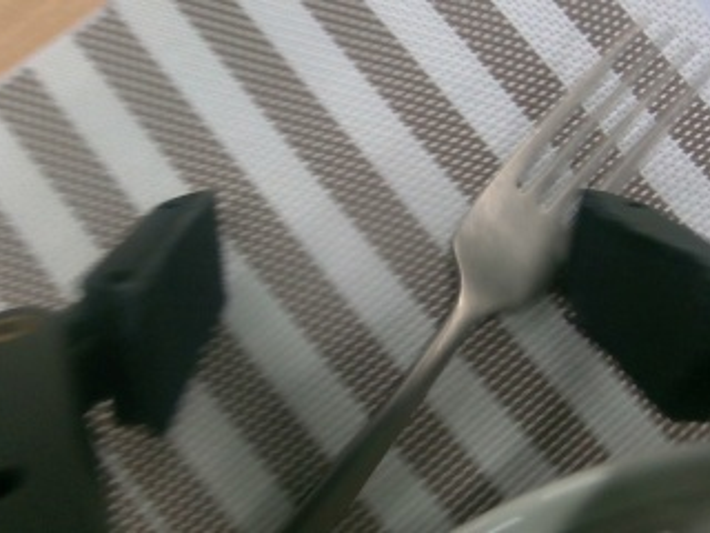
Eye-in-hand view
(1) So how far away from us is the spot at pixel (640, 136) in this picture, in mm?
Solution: Depth: 104 mm.
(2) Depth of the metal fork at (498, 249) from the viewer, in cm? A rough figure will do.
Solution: It's 10 cm away.
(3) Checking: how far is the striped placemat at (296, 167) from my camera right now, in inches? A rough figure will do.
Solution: Roughly 4 in from the viewpoint.
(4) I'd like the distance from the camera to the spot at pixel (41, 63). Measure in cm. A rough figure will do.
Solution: Roughly 10 cm from the viewpoint.
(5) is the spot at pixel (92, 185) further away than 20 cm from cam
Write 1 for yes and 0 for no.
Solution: 0
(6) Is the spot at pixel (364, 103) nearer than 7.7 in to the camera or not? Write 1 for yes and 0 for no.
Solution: 1
